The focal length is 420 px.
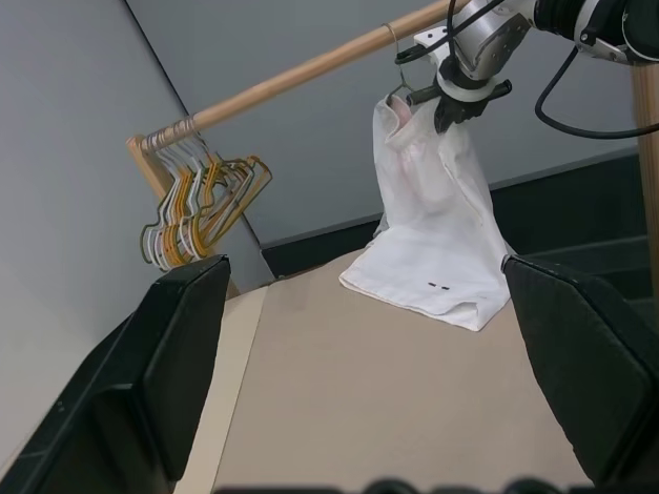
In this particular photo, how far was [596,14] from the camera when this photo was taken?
315 millimetres

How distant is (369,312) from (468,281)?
13.3 centimetres

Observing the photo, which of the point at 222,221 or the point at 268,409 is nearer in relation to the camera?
the point at 268,409

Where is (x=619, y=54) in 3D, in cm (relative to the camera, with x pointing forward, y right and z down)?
(32.1, 22.7, -15.1)

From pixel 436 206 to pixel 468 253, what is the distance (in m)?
0.10

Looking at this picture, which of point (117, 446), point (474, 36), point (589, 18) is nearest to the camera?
point (117, 446)

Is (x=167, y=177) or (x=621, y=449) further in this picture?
(x=167, y=177)

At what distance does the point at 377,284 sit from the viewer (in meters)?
0.60

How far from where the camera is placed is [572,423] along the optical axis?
7.6 centimetres

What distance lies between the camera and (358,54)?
1.904 ft

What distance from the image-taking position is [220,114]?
63.5cm

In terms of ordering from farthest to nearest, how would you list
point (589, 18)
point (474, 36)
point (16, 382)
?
point (16, 382)
point (474, 36)
point (589, 18)

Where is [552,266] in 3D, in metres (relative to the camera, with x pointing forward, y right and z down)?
(0.087, 0.047, 0.004)

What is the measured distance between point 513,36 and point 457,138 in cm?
16.7

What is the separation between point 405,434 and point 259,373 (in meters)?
0.23

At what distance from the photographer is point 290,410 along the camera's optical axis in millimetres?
450

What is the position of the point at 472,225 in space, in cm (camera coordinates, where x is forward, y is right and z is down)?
(61.3, 21.2, -3.2)

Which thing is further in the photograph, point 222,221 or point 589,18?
point 222,221

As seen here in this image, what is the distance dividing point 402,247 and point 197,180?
13.68 inches

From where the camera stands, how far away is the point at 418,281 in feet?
1.85

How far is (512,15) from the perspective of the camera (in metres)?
0.38

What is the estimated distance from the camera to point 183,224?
0.63 m
